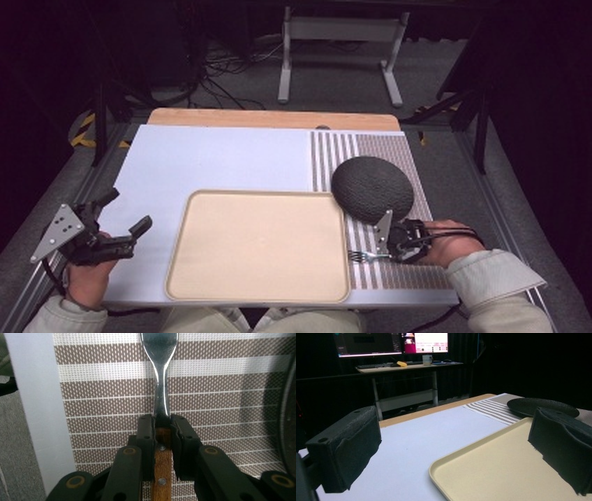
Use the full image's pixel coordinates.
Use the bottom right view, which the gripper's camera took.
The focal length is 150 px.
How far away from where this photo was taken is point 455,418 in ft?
1.638

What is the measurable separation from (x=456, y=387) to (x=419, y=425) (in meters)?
2.250

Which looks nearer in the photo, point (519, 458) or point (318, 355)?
point (519, 458)

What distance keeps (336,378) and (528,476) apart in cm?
116.1

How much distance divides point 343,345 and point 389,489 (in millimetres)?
1577

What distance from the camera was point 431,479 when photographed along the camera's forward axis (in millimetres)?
260

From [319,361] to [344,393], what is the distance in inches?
16.61

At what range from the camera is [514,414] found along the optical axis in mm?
521

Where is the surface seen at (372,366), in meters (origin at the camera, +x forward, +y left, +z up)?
(1.397, 0.658, 0.468)

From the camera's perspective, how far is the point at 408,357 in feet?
5.784

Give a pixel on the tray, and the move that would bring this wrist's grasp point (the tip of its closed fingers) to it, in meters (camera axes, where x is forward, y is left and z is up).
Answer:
[505, 466], offset (0.170, -0.107, -0.086)

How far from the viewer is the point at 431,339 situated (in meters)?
1.743

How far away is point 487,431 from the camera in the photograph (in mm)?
415

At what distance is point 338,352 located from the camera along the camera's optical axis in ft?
4.421

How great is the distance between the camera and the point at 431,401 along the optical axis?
211.7 cm

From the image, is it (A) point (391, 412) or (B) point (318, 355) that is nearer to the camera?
(B) point (318, 355)

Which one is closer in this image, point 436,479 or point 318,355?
point 436,479

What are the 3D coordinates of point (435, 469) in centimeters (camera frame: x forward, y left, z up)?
(28.1, 1.4, -9.7)
